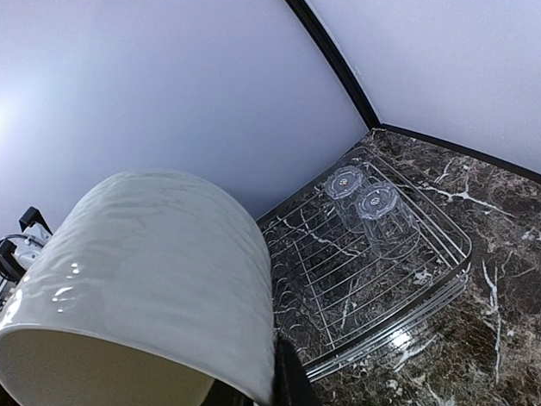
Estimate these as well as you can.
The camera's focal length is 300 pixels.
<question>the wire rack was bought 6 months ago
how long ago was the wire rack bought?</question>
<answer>6 months ago</answer>
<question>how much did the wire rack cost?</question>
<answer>can't tell from the photo</answer>
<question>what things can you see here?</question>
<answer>a white cup-like object, two clear glasses, a wire rack, a dark marbled counter, plugs or cables</answer>
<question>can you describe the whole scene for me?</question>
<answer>a shiny white cup-like object with a rippled surface fills the near left of the view. behind it, two clear glasses sit upside down on a wire rack, on a dark counter with white veins. pale walls meet in the corner behind, and there's something like plugs or cables at the left edge.</answer>
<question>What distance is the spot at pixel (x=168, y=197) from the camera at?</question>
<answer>Approximately 93 mm</answer>
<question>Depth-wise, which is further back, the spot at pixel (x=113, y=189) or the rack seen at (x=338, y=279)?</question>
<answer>The rack seen at (x=338, y=279)</answer>
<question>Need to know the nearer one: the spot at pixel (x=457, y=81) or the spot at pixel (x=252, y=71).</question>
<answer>The spot at pixel (x=457, y=81)</answer>
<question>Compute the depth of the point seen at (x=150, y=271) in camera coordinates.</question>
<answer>Approximately 63 mm</answer>
